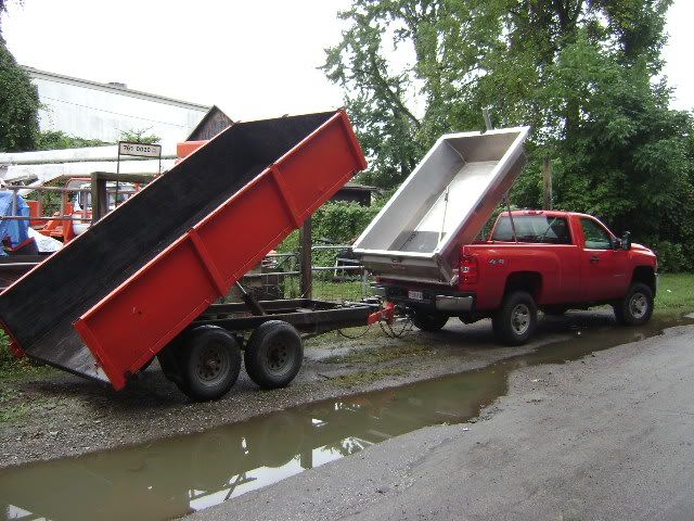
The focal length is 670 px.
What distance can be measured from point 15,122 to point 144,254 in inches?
1193

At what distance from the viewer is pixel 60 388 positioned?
7.30m

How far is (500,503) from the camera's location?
14.8ft

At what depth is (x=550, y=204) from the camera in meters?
15.9

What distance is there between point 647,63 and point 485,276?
47.2ft

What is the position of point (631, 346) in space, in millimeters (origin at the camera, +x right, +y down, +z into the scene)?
(4283, 1297, 10023)

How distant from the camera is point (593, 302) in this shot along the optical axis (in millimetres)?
11203

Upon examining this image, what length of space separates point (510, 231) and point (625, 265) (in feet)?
7.44

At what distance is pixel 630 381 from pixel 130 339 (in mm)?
5651

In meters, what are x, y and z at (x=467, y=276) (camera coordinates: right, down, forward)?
(1.67, 0.22, 9.20)

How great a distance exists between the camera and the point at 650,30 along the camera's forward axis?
22.1 metres

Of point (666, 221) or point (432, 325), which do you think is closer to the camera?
point (432, 325)

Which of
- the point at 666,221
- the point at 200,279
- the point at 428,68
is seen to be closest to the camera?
the point at 200,279

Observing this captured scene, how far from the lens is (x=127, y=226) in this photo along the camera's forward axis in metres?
8.16

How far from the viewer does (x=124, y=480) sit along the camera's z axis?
199 inches

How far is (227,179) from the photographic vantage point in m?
9.23

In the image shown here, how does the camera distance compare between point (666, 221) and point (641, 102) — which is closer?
point (641, 102)

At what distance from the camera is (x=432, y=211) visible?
34.3ft

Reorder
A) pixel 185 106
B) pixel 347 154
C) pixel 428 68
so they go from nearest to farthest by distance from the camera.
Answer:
pixel 347 154 → pixel 428 68 → pixel 185 106

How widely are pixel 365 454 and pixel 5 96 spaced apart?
33.7 meters

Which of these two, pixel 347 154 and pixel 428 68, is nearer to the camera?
pixel 347 154

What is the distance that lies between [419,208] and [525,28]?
39.6 ft

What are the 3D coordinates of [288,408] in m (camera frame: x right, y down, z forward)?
(-0.59, 1.52, 6.82)
